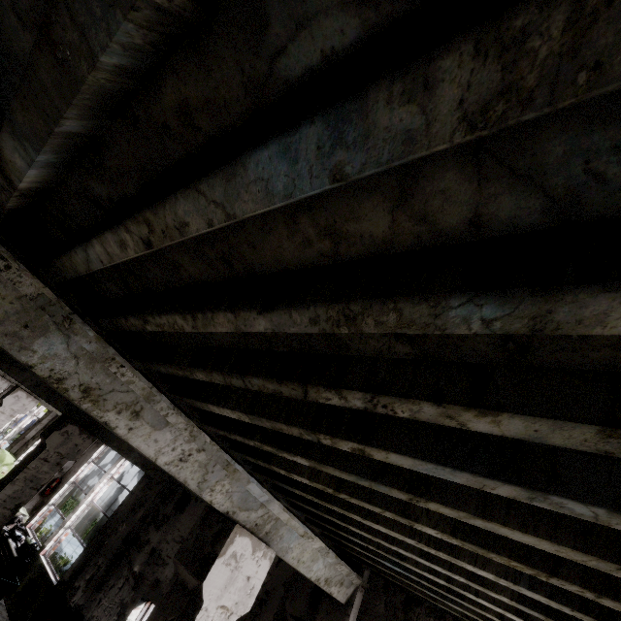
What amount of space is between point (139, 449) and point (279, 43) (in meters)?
2.94

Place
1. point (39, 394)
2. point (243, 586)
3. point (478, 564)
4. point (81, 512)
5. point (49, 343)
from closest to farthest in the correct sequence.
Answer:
point (49, 343) < point (478, 564) < point (243, 586) < point (39, 394) < point (81, 512)

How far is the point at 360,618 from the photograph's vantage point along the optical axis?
481 cm

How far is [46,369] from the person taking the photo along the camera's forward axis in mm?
2150

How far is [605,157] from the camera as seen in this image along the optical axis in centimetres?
64

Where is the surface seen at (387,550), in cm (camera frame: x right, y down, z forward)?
(88, 274, 355)

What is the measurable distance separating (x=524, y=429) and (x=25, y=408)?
1481cm

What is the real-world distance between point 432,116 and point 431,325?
22.1 inches

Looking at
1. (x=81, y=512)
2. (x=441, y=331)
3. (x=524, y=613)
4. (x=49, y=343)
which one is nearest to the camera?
(x=441, y=331)

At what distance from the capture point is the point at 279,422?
220 centimetres

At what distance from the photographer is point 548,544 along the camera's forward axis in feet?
5.08

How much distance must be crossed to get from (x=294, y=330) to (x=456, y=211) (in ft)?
2.46

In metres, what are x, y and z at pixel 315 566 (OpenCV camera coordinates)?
(0.07, 3.50, 4.25)

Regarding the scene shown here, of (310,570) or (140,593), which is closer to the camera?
(310,570)

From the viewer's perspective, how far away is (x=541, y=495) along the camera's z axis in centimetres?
128

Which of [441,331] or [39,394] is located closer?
[441,331]

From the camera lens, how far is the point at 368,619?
4762mm

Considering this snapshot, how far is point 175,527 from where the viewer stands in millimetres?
7605

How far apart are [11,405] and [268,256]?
14.1 metres

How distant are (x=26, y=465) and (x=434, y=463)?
851 cm

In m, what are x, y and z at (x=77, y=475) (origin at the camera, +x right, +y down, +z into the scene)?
(-8.50, 6.02, 11.30)

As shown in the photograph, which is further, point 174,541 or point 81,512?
point 81,512

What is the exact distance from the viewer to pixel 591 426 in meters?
0.92
